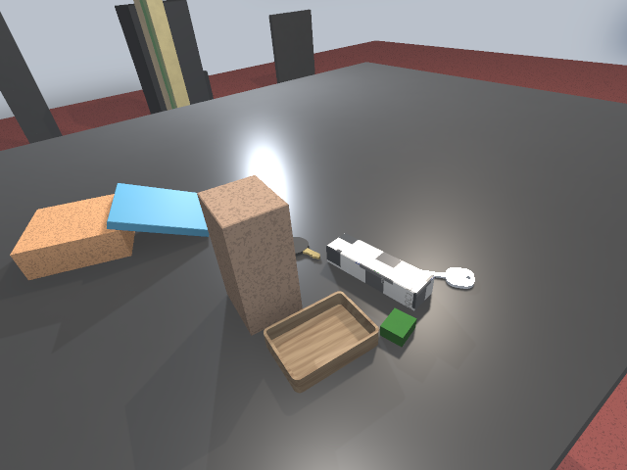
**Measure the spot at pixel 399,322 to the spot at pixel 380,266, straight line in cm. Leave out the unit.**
5.6

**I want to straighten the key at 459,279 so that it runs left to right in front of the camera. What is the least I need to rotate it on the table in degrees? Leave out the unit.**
17

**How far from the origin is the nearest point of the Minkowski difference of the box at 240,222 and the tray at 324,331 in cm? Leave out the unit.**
1.2

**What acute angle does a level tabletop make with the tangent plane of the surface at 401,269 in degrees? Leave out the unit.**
0

